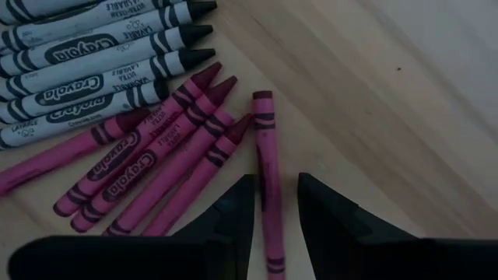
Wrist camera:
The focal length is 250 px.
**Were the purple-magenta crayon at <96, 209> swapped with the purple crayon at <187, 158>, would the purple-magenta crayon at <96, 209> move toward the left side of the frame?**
No

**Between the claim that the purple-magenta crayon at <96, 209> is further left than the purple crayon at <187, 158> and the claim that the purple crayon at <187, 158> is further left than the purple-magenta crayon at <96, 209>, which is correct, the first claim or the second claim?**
The first claim

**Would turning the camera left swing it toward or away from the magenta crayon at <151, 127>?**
Toward

